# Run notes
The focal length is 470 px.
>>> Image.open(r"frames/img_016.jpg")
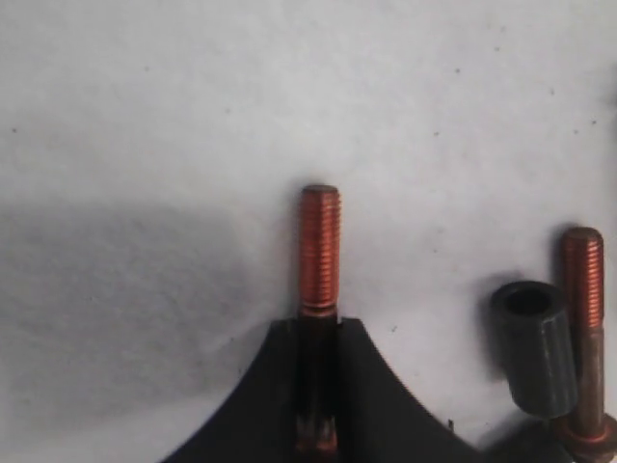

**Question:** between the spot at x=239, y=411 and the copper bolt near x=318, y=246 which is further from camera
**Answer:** the copper bolt near x=318, y=246

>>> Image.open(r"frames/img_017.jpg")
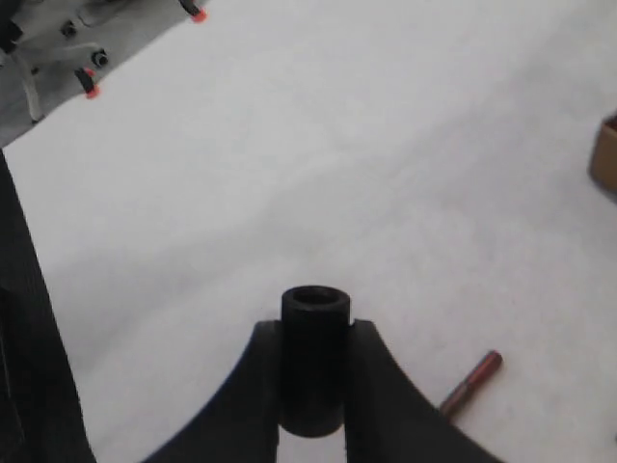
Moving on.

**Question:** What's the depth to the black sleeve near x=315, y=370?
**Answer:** 10.8 cm

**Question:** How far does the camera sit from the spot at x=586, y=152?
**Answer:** 35.7 cm

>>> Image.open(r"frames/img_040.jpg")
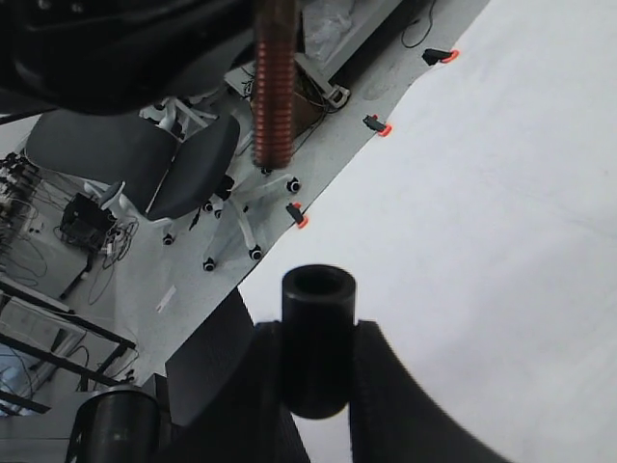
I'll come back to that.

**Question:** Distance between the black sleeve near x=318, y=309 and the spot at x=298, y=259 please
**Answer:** 50.3 cm

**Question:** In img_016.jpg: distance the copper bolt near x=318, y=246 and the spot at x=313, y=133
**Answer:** 2.6 cm

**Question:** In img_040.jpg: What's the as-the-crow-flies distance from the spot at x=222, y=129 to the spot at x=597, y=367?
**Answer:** 185.5 cm

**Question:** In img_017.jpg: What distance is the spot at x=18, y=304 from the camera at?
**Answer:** 45.9 cm

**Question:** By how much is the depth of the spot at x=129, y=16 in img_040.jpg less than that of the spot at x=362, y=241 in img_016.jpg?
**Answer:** 3.0 cm

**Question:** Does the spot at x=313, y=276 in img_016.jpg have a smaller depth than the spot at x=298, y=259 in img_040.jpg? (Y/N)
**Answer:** Y

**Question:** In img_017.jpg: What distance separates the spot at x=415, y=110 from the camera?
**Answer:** 42.8 cm

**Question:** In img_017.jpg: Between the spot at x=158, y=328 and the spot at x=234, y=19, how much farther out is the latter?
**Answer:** 18.7 cm

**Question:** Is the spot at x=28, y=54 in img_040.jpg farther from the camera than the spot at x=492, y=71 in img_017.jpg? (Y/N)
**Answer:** N

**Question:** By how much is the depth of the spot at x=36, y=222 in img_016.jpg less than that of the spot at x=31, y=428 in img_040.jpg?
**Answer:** 32.7 cm

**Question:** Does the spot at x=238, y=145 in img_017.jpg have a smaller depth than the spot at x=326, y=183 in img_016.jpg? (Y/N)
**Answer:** N

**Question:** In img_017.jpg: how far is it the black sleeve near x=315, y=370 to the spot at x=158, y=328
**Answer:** 32.2 cm

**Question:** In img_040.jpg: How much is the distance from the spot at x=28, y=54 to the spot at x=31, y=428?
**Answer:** 45.7 cm

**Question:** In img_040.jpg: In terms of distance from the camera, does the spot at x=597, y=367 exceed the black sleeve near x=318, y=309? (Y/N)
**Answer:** Y

